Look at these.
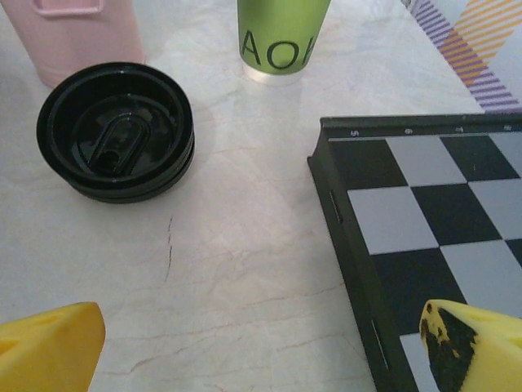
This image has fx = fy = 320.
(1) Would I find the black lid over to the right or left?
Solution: left
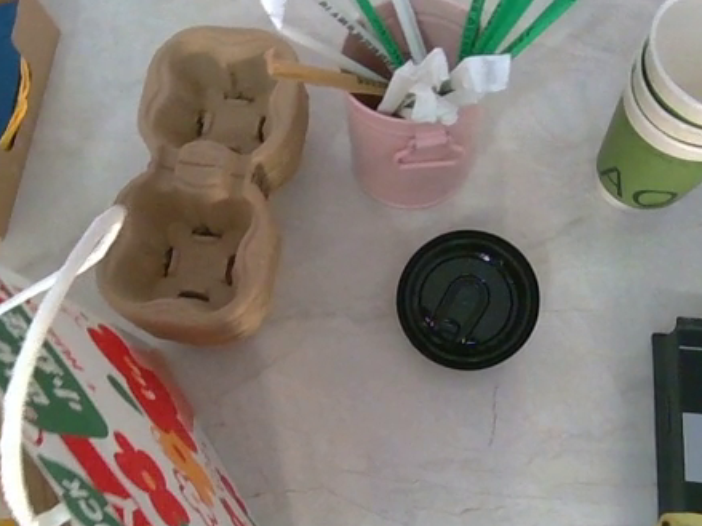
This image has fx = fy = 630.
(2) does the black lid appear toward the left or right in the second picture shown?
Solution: right
